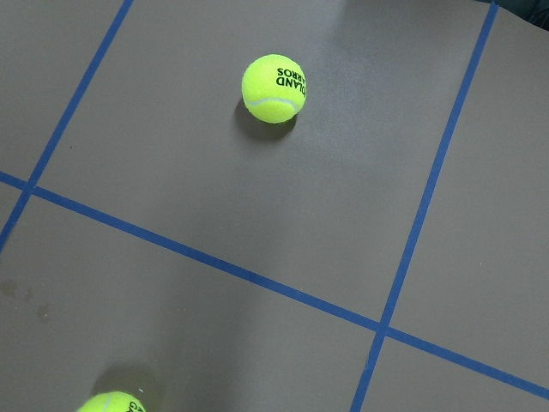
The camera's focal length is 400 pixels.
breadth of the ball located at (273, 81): 64 mm
